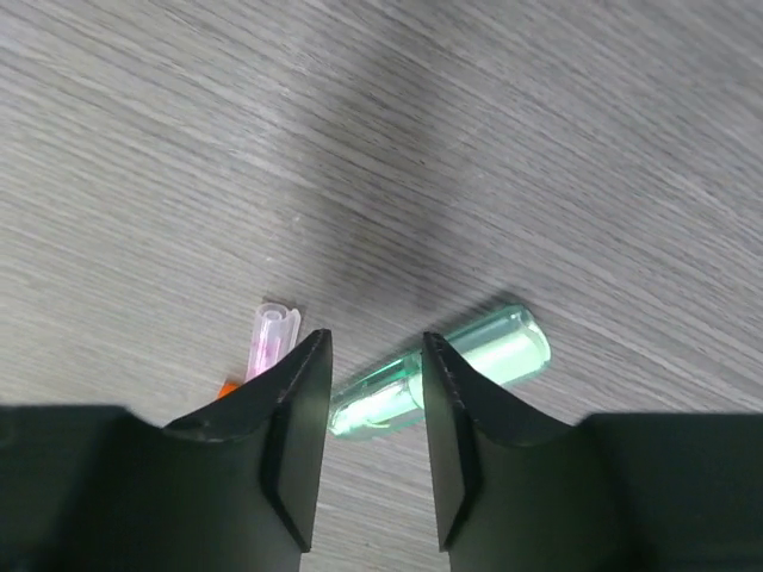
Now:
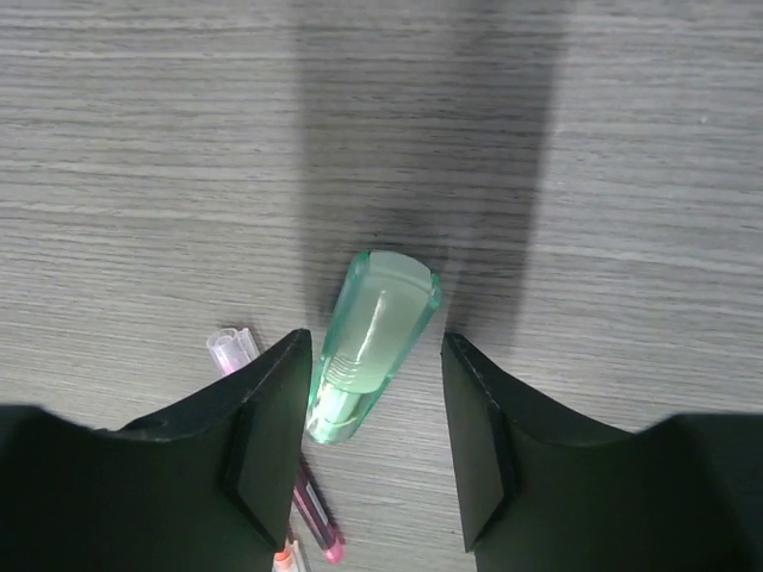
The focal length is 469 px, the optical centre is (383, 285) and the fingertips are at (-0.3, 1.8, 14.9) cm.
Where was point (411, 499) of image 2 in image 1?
[348, 509]
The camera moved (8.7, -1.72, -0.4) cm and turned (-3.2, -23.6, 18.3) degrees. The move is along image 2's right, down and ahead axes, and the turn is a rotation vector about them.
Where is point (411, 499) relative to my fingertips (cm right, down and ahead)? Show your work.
Same point in image 1: (348, 509)
Lens distortion: small
With the camera's turn undone = (348, 509) rotated by (3.2, 23.6, -18.3) degrees = (618, 463)
Shift in x = 618 - 411 = 207 px
Pixels from centre = 618 - 383 = 235 px
Depth = (focal length * move right - pixels from centre * move ahead) / shift = (469 * 8.7 - 235 * (-0.4)) / 207 = (4080.3 - (-94)) / 207 = 4174.3 / 207 = 20.2 cm
Right of the camera = (x - centre x) * depth / focal length = (411 - 383) * 20.2 / 469 = 1.2 cm
Down from the camera = (y - centre y) * depth / focal length = (499 - 285) * 20.2 / 469 = 9.2 cm
From the fingertips = (right, down, depth) - fingertips = (1.2, 9.2, 20.2) - (-0.3, 1.8, 14.9) = (1.5, 7.4, 5.3) cm
Between the fingers? no
